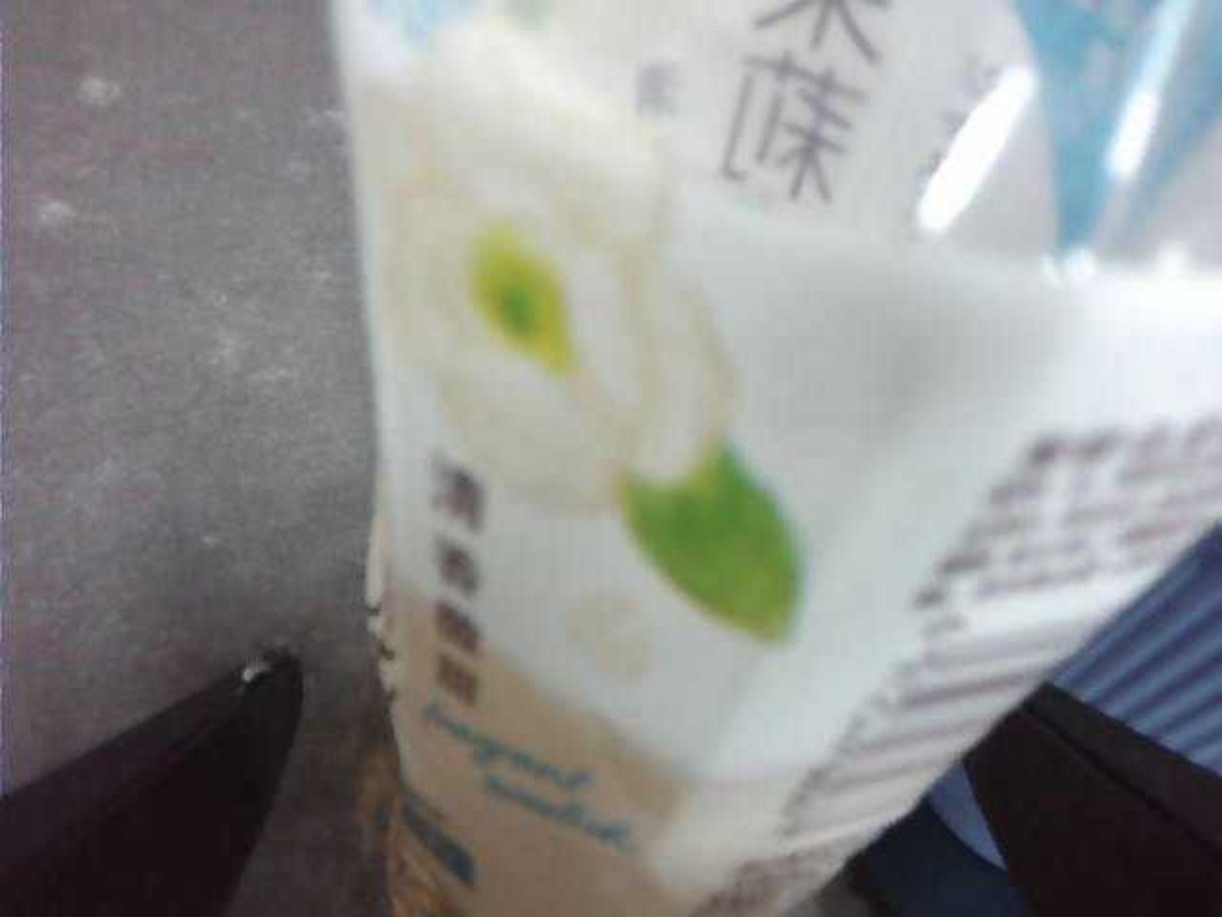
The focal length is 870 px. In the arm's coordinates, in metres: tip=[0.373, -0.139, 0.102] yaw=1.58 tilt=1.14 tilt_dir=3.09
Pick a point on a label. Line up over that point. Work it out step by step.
Label: pixel (764, 480)
Spot straight below the gripper: (633, 668)
Error right in the image ~ 0.006 m
Error up in the image ~ -0.010 m, after correcting for the viewing angle (in raw pixels, the point is above the landing spot)
Image right, in the arm's axes = (cos(yaw), sin(yaw)) = (cos(1.58), sin(1.58)) = (-0.009, 1.000)
Image up, in the arm's axes = (-sin(yaw), cos(yaw)) = (-1.000, -0.009)
Move = error right * image right + error up * image up = 0.006 * (-0.009, 1.000) + (-0.010) * (-1.000, -0.009) = (0.010, 0.006) m
Target = tip + move = (0.373, -0.139) + (0.010, 0.006) = (0.383, -0.133) m
Length of the move = sqrt(0.010**2 + 0.006**2) = 0.012 m
Lined up already (within 0.02 m)? 0.012 < 0.02, so yes
